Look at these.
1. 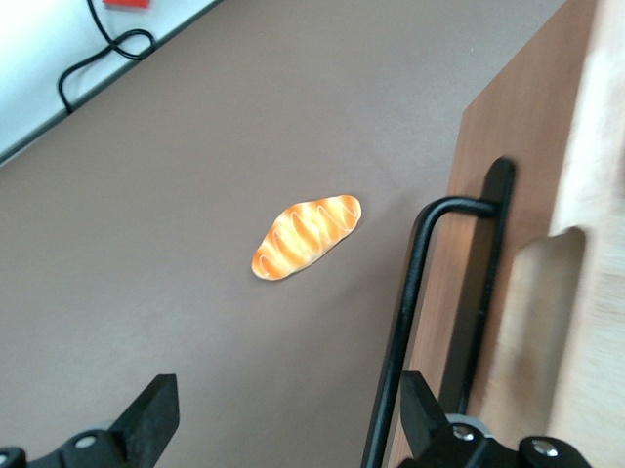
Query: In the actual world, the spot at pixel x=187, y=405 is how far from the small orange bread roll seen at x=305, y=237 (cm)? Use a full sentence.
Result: The Euclidean distance from the spot at pixel x=187, y=405 to the small orange bread roll seen at x=305, y=237 measures 22.6 centimeters.
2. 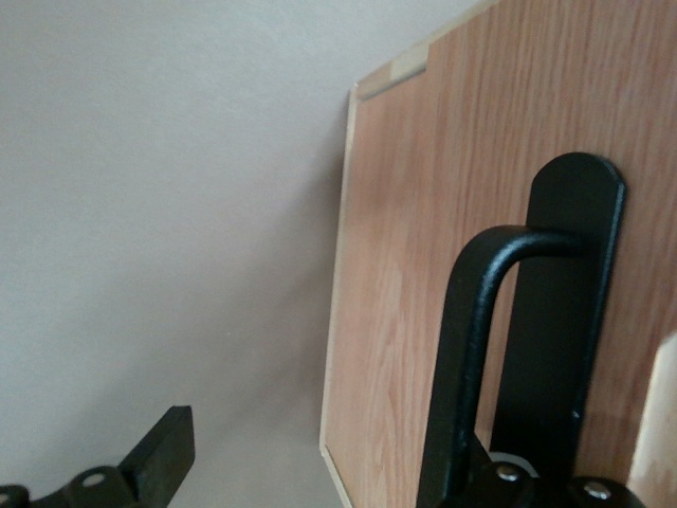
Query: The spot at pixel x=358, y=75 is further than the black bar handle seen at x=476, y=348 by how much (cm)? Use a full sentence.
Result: Along the viewing axis, the spot at pixel x=358, y=75 lies beyond the black bar handle seen at x=476, y=348 by 21.6 centimeters.
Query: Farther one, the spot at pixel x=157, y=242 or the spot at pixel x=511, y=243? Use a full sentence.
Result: Between the spot at pixel x=157, y=242 and the spot at pixel x=511, y=243, the one lying at greater depth is the spot at pixel x=157, y=242.
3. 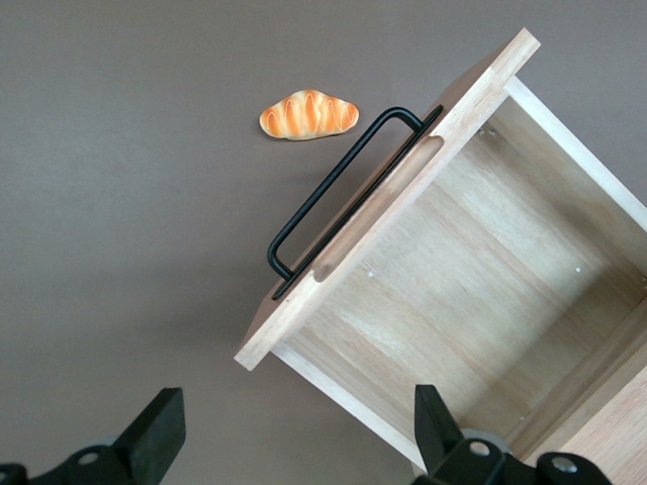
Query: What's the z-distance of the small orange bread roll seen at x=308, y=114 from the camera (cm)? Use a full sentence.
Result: The picture puts the small orange bread roll seen at x=308, y=114 at a depth of 50.6 centimeters.
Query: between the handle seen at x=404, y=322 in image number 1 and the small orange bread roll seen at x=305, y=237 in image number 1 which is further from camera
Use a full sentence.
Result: Of the handle seen at x=404, y=322 in image number 1 and the small orange bread roll seen at x=305, y=237 in image number 1, the camera is farther from the small orange bread roll.
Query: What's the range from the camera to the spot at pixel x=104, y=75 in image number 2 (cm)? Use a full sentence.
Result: Measured from the camera, the spot at pixel x=104, y=75 in image number 2 is 26.2 centimeters away.
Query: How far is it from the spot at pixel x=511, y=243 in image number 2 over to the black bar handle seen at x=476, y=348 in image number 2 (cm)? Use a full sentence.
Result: Going straight from the spot at pixel x=511, y=243 in image number 2 to the black bar handle seen at x=476, y=348 in image number 2 covers 2.6 centimeters.
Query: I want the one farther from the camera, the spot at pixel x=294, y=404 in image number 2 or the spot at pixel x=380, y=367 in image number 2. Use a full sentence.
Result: Between the spot at pixel x=380, y=367 in image number 2 and the spot at pixel x=294, y=404 in image number 2, the one that lies farther from the camera is the spot at pixel x=294, y=404 in image number 2.
